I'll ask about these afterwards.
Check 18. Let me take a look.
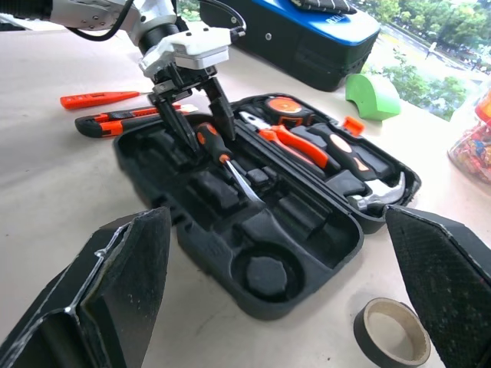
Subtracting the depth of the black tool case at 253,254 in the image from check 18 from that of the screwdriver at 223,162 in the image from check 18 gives 6.6 cm.
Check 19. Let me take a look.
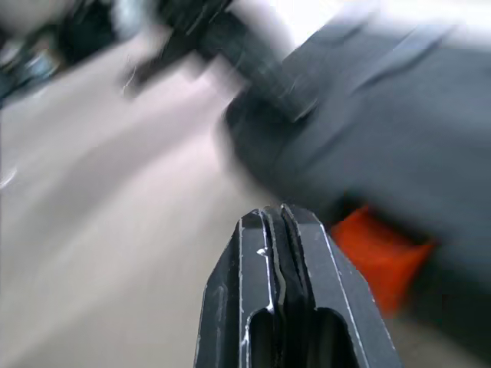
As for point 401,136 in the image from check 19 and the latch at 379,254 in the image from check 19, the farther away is point 401,136 in the image from check 19.
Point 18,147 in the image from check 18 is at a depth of 31.6 cm.
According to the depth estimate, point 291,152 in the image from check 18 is 34.3 cm from the camera.
